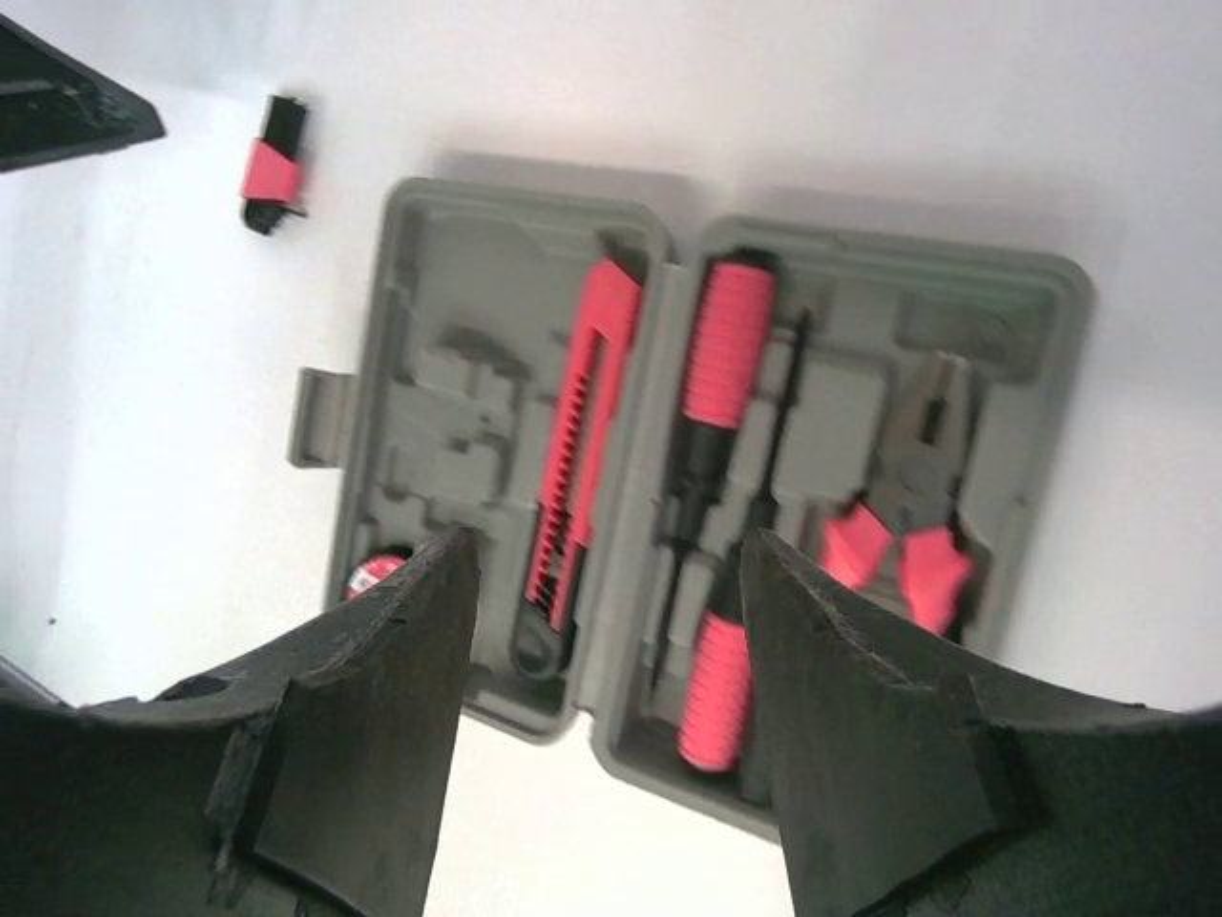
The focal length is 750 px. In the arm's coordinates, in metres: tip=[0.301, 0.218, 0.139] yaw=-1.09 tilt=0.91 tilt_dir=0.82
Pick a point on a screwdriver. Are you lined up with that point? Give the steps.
Screwdriver: pixel (739, 285)
Where the gripper would land if it went straight down: (741, 491)
Offset right in the image ≈ 0.000 m
Offset up in the image ≈ 0.068 m
Image right, in the arm's axes = (cos(yaw), sin(yaw)) = (cos(-1.09), sin(-1.09)) = (0.462, -0.887)
Image up, in the arm's axes = (-sin(yaw), cos(yaw)) = (0.887, 0.462)
Move = offset right × image right + offset up × image up = 0.000 × (0.462, -0.887) + 0.068 × (0.887, 0.462) = (0.060, 0.031) m
Goal = tip + move = (0.301, 0.218) + (0.060, 0.031) = (0.361, 0.249) m
Distance to move = √(0.060² + 0.031²) = 0.068 m
Lined up (within 0.02 m)? 0.068 ≥ 0.02, so no
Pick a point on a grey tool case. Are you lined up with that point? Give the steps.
Grey tool case: pixel (440, 430)
Where the gripper would land if it went straight down: (741, 491)
Offset right in the image ≈ -0.128 m
Offset up in the image ≈ 0.019 m
Image right, in the arm's axes = (cos(yaw), sin(yaw)) = (cos(-1.09), sin(-1.09)) = (0.462, -0.887)
Image up, in the arm's axes = (-sin(yaw), cos(yaw)) = (0.887, 0.462)
Move = offset right × image right + offset up × image up = -0.128 × (0.462, -0.887) + 0.019 × (0.887, 0.462) = (-0.042, 0.122) m
Goal = tip + move = (0.301, 0.218) + (-0.042, 0.122) = (0.259, 0.340) m
Distance to move = √((-0.042)² + 0.122²) = 0.129 m
Lined up (within 0.02 m)? 0.129 ≥ 0.02, so no
